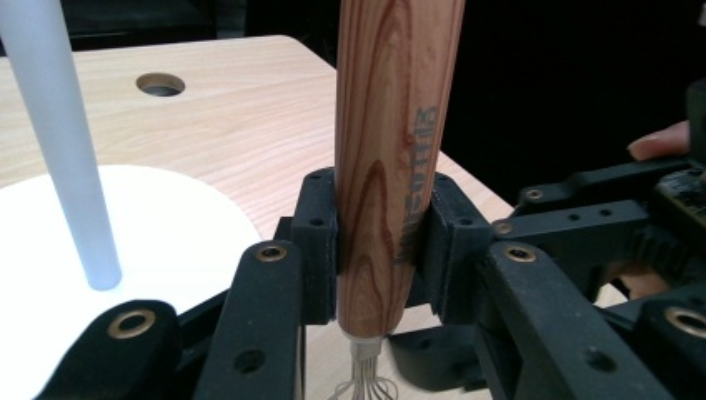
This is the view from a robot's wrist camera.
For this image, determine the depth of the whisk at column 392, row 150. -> about 0.080 m
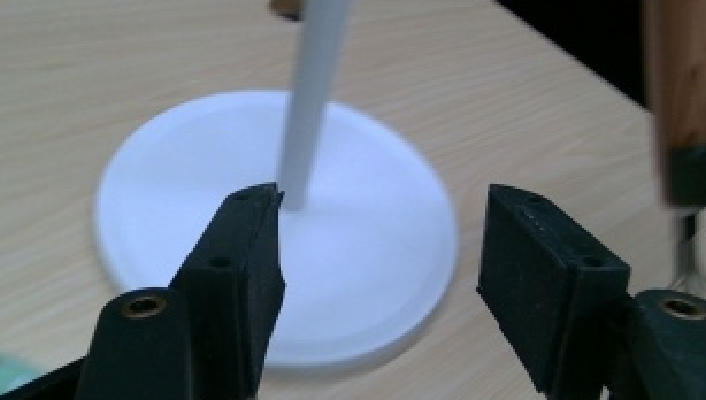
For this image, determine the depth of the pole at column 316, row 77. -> about 0.232 m
